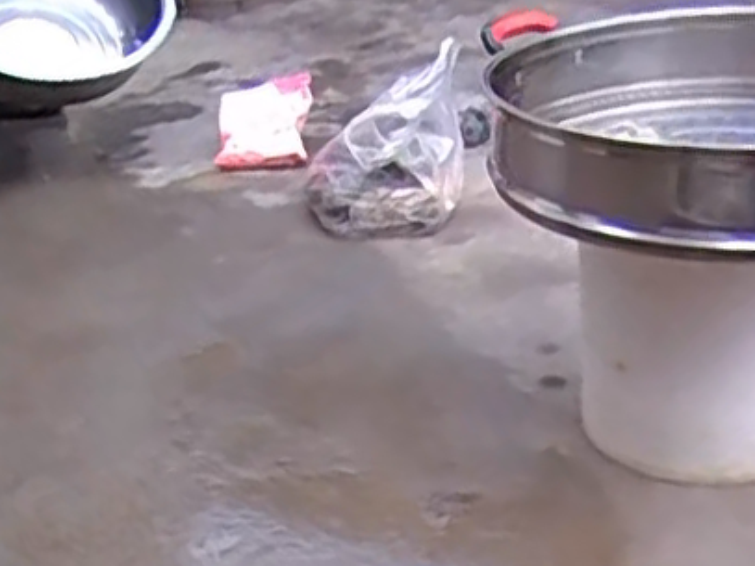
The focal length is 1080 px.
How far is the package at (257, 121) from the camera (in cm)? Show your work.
Endpoints: (218, 115), (308, 115)
Real size ≈ 15.7 cm
Apparent size = 308 − 218 = 90 px
Depth = focal length × real size / apparent size = 1080 × 15.7 / 90 = 188.4 cm
